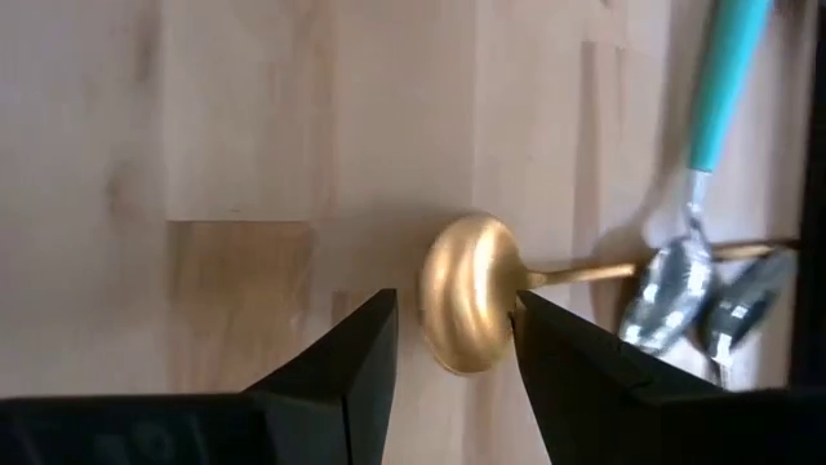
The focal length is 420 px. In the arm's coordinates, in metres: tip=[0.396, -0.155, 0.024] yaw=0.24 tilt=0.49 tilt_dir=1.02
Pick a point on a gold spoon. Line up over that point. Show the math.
Gold spoon: at (467, 310)
Going straight down, the gripper lands at: (444, 295)
Gap right in the image ≈ 0.007 m
Gap up in the image ≈ -0.005 m
Image right, in the arm's axes = (cos(yaw), sin(yaw)) = (cos(0.24), sin(0.24)) = (0.971, 0.238)
Image up, in the arm's axes = (-sin(yaw), cos(yaw)) = (-0.238, 0.971)
Move = gap right × image right + gap up × image up = 0.007 × (0.971, 0.238) + (-0.005) × (-0.238, 0.971) = (0.008, -0.003) m
Goal = tip + move = (0.396, -0.155) + (0.008, -0.003) = (0.404, -0.158) m
Length of the move = √(0.008² + (-0.003)²) = 0.009 m
Lined up before moving (within 0.02 m)? 0.009 < 0.02, so yes
